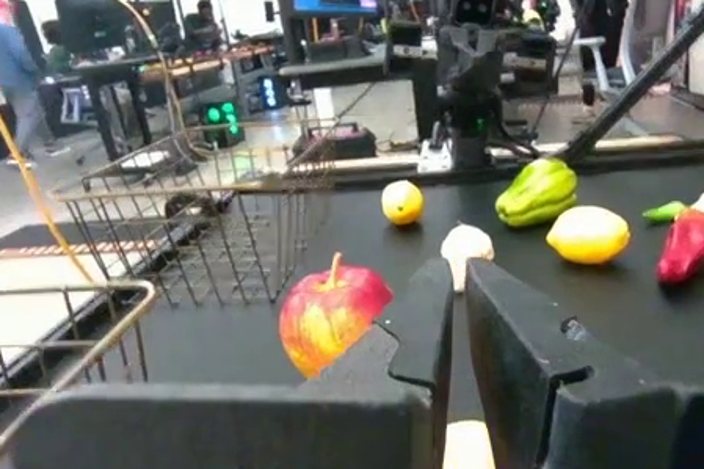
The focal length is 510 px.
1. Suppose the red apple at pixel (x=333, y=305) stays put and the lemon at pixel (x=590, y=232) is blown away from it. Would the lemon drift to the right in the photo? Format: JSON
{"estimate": "yes"}
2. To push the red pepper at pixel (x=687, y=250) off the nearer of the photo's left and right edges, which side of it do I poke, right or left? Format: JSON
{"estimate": "left"}
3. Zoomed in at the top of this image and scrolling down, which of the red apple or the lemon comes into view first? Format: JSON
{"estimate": "the lemon"}
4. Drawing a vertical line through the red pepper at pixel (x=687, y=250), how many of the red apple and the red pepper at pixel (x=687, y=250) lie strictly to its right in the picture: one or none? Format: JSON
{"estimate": "none"}
